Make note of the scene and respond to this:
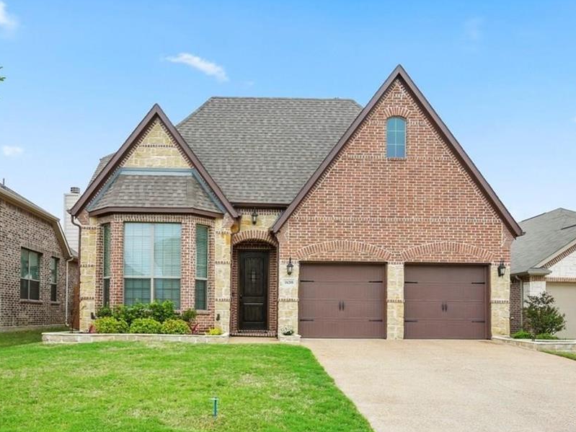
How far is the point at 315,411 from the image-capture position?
8486 millimetres

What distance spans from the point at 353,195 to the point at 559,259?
915cm

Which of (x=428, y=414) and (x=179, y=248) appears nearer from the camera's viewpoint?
(x=428, y=414)

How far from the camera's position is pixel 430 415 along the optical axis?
8.78m

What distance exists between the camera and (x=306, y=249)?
17798mm

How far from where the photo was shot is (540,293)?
73.6ft

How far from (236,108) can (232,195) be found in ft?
14.6

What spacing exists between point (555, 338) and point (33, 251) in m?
18.4

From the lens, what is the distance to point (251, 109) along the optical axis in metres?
21.9

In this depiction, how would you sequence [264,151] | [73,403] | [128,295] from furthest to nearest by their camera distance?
[264,151]
[128,295]
[73,403]

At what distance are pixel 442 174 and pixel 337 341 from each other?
540cm

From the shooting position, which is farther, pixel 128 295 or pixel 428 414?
pixel 128 295

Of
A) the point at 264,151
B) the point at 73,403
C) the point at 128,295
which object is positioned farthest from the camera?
the point at 264,151

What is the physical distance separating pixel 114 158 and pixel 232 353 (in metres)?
7.23

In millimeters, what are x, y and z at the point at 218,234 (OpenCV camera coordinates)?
(-1853, 496, 17539)

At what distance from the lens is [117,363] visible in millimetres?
11494

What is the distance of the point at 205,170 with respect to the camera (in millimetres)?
17782

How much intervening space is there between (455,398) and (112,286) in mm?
9716

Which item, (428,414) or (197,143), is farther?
(197,143)

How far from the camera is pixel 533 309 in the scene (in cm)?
1820

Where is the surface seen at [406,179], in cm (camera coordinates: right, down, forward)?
(323, -101, 1819)

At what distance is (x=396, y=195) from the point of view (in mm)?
18150

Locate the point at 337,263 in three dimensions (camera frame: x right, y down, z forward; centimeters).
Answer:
(135, 130, 1809)
